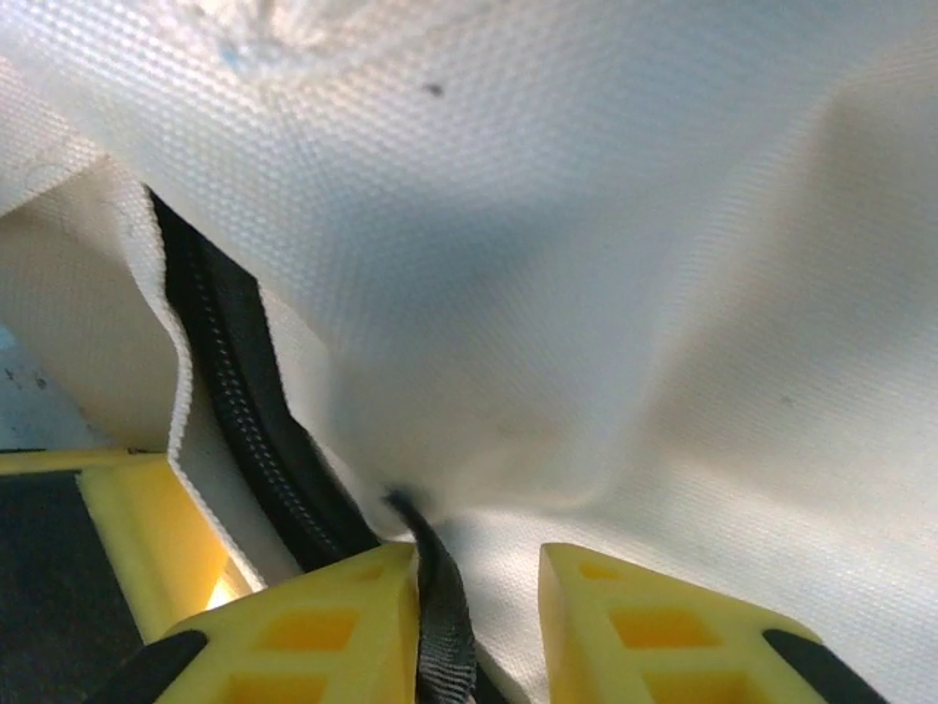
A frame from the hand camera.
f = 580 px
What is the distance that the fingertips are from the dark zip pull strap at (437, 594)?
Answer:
0.8cm
